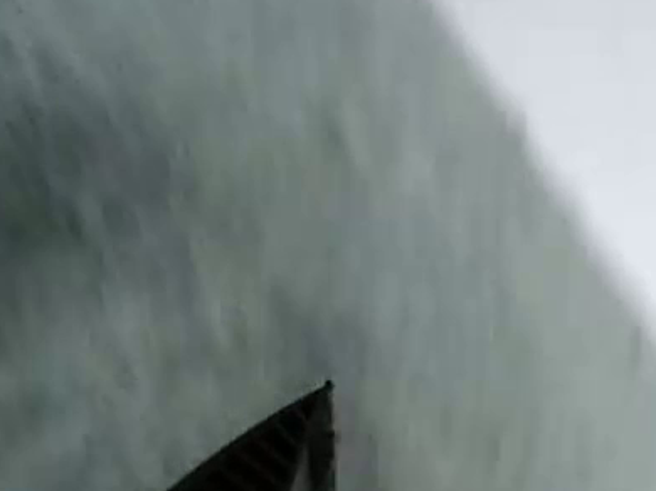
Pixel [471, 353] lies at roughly 328 mm from the camera.
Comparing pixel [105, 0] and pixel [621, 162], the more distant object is pixel [621, 162].
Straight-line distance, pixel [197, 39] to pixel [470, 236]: 160 mm.
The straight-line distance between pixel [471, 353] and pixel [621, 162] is 203 mm.
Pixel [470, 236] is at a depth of 376 mm.
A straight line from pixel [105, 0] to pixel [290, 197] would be 91 mm long.
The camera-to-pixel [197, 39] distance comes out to 298 mm.
